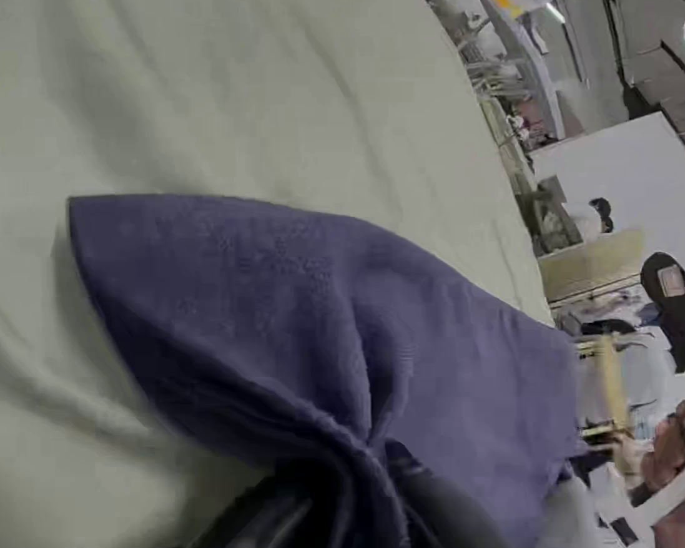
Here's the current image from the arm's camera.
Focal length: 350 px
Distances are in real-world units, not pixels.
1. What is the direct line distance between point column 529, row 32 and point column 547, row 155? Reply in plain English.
A string stretched from point column 529, row 32 to point column 547, row 155 would measure 529.3 centimetres.
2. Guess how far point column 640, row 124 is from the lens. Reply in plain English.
Point column 640, row 124 sits 411.6 centimetres from the camera.
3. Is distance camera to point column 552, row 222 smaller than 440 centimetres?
Yes
